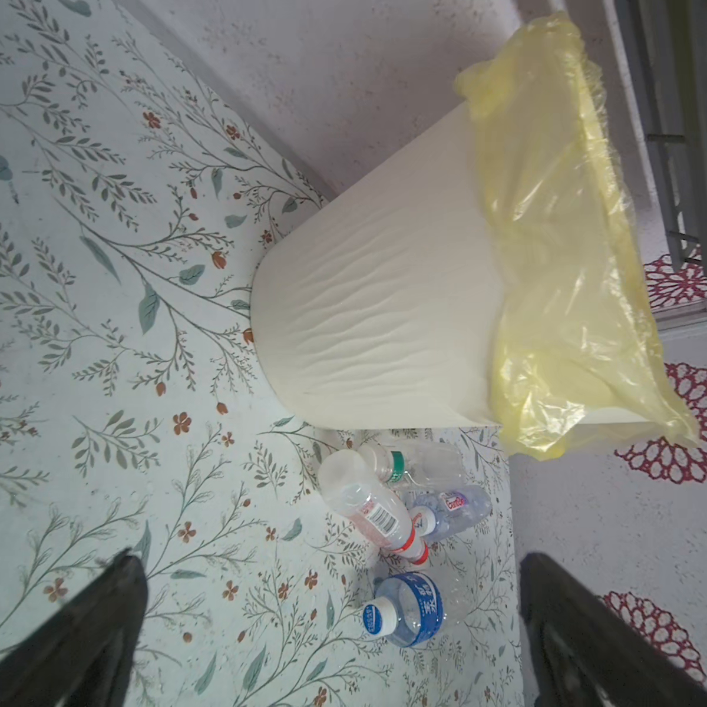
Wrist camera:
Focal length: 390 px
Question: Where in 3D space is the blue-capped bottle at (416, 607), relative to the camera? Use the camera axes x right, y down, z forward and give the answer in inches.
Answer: (3.2, 9.9, 16.2)

